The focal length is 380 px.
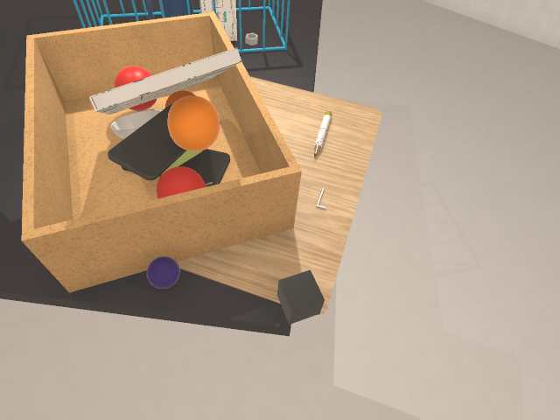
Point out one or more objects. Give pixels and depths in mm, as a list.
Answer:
- phone (148, 149): 507 mm
- ball (163, 272): 453 mm
- block (300, 297): 437 mm
- book (164, 82): 394 mm

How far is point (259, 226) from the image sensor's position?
508mm

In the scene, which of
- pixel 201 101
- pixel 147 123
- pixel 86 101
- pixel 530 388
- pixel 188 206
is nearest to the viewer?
pixel 188 206

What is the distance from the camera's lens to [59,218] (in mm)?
471

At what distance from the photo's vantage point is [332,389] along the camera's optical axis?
1219mm

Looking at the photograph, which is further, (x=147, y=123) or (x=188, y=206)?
(x=147, y=123)

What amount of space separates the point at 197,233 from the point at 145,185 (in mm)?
159

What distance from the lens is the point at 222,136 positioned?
0.647 metres

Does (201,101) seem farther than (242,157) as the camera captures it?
No

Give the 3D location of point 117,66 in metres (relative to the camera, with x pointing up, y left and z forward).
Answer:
(0.253, 0.287, 0.670)

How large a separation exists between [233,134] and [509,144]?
185.2cm

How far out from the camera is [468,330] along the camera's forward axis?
1362 mm

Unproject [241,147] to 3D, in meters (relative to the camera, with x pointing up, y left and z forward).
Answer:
(0.105, 0.065, 0.634)

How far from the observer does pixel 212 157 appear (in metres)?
0.604

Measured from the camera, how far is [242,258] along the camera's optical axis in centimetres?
51.0

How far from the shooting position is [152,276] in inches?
17.86

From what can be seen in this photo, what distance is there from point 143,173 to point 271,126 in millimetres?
174

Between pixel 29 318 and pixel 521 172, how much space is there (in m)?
2.189
